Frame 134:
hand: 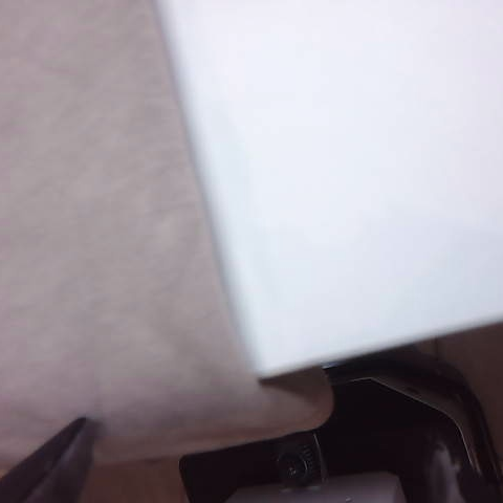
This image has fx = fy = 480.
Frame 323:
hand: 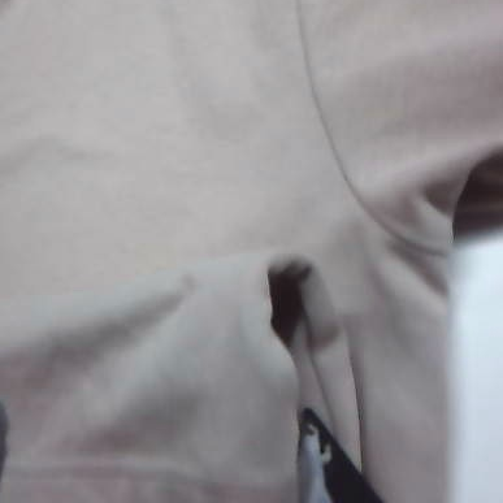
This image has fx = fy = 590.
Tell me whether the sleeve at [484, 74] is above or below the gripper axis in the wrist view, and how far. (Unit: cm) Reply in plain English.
In tool coordinates, the vertical delta from the gripper's pointing axis to the sleeve at [484, 74] is 1.8 centimeters up.

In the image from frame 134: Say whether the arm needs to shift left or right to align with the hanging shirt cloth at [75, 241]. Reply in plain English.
Relative to my fingers, the hanging shirt cloth at [75, 241] is on my left.

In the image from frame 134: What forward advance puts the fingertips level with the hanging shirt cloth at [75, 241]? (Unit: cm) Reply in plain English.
Ignoring sideways offset, the hanging shirt cloth at [75, 241] is ahead of the fingertips along the gripper's axis by 2.6 centimeters.

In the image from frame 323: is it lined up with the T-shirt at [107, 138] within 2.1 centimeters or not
No.

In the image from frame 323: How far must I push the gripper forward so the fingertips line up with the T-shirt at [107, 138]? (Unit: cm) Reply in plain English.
The fingertips would draw even with the T-shirt at [107, 138] after a forward move of 16.9 centimeters.

